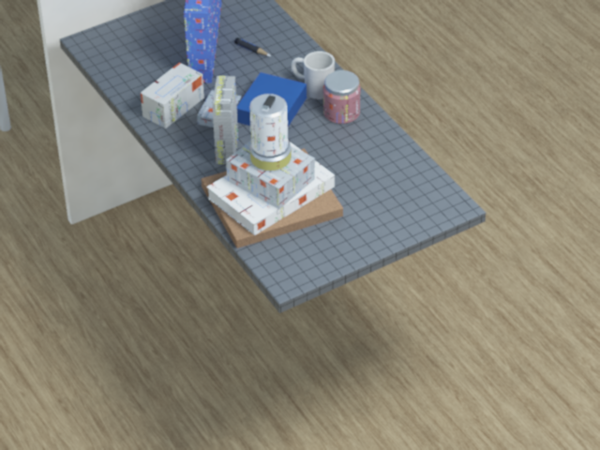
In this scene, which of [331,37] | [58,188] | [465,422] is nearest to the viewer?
[465,422]

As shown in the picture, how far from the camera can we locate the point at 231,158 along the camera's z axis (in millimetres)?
3762

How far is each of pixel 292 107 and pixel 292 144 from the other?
0.15 metres

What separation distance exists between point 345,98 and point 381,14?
1456 millimetres

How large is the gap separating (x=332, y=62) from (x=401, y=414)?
847 millimetres

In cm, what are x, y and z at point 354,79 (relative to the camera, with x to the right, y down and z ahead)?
(12.0, -31.9, 398.0)

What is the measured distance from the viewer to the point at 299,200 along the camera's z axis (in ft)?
12.38

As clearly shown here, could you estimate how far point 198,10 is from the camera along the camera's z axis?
4.00 metres

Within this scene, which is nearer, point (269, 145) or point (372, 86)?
point (269, 145)

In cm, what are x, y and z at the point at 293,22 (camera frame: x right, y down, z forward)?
(-1.4, -47.6, 428.4)

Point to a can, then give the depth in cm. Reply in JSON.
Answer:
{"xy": [268, 126], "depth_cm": 365.2}

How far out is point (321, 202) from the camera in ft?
12.46

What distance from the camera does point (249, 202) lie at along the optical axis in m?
3.76

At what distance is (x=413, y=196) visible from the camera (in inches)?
151.32

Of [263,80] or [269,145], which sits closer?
[269,145]

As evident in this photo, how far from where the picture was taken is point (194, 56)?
4076 millimetres

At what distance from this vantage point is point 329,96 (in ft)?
13.03

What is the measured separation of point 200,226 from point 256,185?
3.294ft
